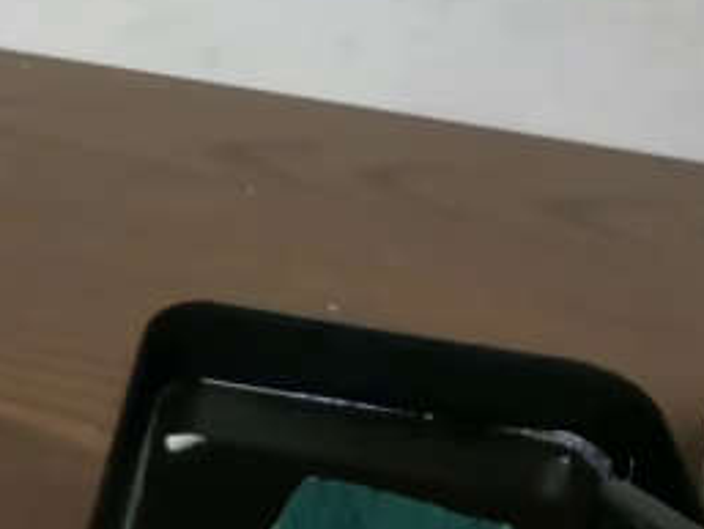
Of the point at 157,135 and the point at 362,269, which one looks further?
the point at 157,135

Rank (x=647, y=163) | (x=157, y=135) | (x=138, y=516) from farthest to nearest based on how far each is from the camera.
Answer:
1. (x=647, y=163)
2. (x=157, y=135)
3. (x=138, y=516)

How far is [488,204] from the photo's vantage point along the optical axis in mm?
540

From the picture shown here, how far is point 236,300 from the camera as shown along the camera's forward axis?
41.2 centimetres

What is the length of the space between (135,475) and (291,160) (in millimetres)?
272

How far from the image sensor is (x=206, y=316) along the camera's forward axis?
33.2 centimetres

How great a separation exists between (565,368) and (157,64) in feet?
1.231

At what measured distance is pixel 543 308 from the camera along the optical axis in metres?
0.458

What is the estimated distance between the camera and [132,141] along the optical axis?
1.701ft

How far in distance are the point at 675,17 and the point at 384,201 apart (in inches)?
9.14

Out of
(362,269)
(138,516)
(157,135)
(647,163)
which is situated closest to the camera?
(138,516)

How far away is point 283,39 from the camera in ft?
1.947

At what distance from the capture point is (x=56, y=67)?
59.0 centimetres

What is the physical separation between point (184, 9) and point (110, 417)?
1.111 feet

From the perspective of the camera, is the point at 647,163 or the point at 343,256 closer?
the point at 343,256

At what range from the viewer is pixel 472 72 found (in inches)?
23.94

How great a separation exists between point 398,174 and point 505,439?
0.745 ft

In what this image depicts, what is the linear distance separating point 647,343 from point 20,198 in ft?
1.045

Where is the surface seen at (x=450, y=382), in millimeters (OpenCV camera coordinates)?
(36, 45, 353)

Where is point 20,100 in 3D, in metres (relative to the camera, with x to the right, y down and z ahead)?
(-0.210, -0.104, 0.536)

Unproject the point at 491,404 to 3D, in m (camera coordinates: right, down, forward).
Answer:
(0.052, 0.053, 0.358)

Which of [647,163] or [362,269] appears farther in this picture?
[647,163]

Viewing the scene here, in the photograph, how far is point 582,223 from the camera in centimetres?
54.3
